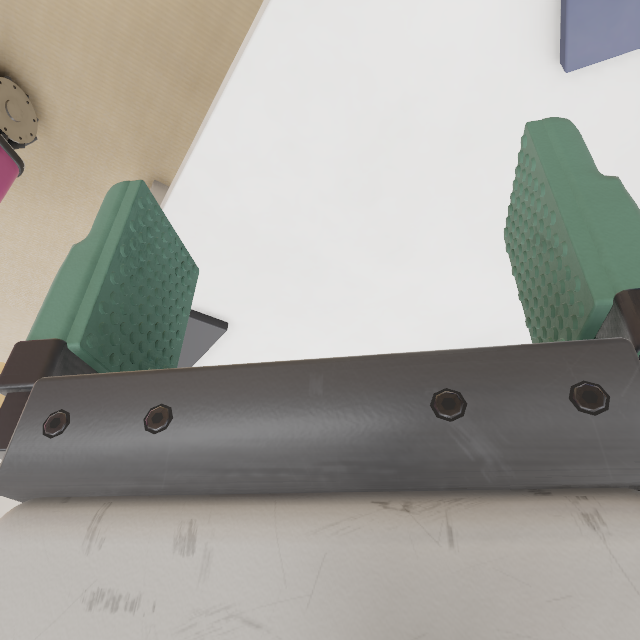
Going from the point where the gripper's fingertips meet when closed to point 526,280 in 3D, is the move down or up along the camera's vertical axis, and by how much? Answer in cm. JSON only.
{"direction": "down", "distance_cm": 2.1}

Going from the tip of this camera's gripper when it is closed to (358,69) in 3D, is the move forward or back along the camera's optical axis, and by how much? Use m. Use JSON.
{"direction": "forward", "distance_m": 0.190}

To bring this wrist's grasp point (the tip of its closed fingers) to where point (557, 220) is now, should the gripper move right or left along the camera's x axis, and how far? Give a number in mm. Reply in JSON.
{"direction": "right", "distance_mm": 43}

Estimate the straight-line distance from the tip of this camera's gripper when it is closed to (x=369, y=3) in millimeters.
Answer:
229

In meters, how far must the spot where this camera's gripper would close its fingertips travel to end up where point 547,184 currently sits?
0.06

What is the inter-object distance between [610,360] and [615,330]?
0.02 meters

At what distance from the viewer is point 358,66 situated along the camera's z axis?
31.5 centimetres

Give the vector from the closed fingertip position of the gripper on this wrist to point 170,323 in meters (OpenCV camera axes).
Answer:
(-0.046, 0.032, 0.001)

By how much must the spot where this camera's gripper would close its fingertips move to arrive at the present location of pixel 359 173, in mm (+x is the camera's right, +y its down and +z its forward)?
(30, -94, 262)

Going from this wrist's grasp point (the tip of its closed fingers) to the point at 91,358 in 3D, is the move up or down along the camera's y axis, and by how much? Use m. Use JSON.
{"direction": "down", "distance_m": 0.039}

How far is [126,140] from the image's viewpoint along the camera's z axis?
893 millimetres

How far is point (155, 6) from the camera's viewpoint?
698mm

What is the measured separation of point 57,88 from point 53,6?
0.464 ft

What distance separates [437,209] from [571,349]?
0.38 metres

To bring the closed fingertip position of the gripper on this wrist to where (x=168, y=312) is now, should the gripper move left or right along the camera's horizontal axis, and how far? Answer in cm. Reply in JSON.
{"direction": "left", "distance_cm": 4.6}

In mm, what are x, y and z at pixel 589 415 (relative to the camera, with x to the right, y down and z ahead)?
(34, 12, 58)

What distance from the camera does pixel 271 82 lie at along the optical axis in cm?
32.7

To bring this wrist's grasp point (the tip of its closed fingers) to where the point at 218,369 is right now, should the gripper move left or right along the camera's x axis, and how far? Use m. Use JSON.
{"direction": "left", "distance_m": 0.020}

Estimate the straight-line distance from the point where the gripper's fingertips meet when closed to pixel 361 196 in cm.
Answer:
29.5

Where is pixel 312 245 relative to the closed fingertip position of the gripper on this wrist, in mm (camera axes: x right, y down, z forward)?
(-11, -45, 337)
